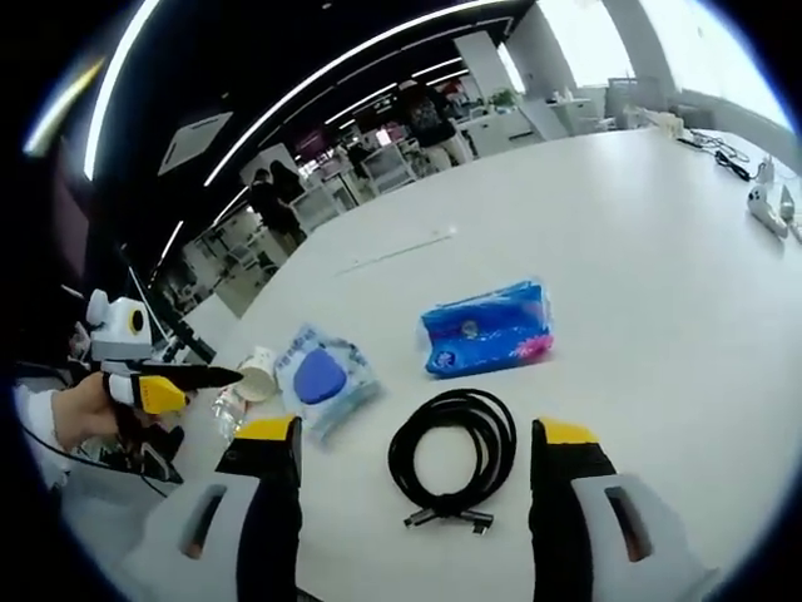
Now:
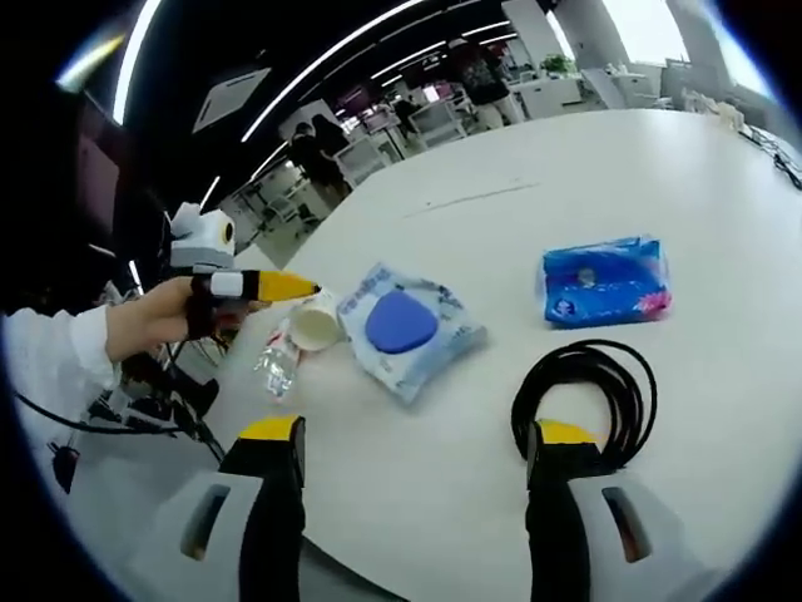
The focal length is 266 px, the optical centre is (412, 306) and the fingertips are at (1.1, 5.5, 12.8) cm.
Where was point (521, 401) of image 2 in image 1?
[397, 447]
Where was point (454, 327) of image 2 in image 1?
[355, 382]
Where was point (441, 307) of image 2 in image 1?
[349, 364]
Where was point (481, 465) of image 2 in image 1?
[370, 497]
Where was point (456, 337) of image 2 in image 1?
[356, 390]
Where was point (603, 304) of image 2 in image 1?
[479, 353]
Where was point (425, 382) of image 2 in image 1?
[330, 429]
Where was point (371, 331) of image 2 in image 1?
[297, 385]
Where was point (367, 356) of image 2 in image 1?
[293, 406]
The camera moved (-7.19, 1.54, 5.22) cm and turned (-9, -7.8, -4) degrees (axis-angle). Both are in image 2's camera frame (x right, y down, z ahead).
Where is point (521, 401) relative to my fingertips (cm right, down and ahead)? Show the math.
In image 1: (397, 447)
Lens distortion: too large to triangulate
Depth ≈ 18.2 cm
Right of the camera ≈ 8.4 cm
Down from the camera ≈ 7.3 cm
Offset = (right, down, depth) − fingertips = (8.4, 7.3, 18.2) − (1.1, 5.5, 12.8) = (7.3, 1.8, 5.4) cm
Between the fingers? no
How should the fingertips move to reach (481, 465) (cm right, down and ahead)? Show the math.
In image 1: (370, 497)
Lens distortion: too large to triangulate
Depth ≈ 17.0 cm
Right of the camera ≈ 5.2 cm
Down from the camera ≈ 12.1 cm
Offset = (right, down, depth) − fingertips = (5.2, 12.1, 17.0) − (1.1, 5.5, 12.8) = (4.1, 6.6, 4.2) cm
Between the fingers? no
